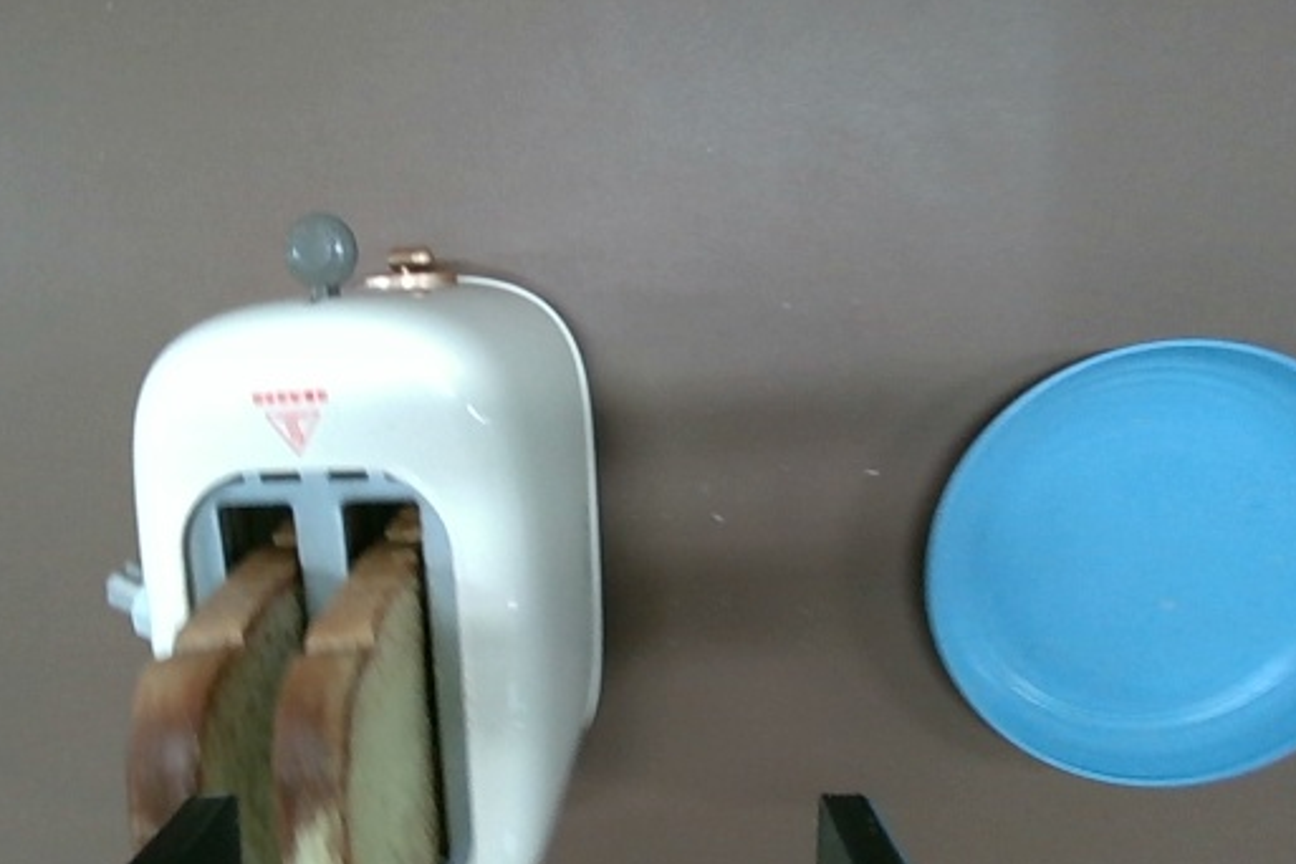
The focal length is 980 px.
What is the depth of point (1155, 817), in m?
0.459
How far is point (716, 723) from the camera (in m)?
0.476
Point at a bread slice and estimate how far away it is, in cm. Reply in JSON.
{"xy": [352, 749], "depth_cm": 25.4}
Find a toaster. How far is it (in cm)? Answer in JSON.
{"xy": [324, 410], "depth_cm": 29.7}
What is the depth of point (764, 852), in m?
0.486
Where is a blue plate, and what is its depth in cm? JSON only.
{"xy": [1160, 541], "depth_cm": 42.8}
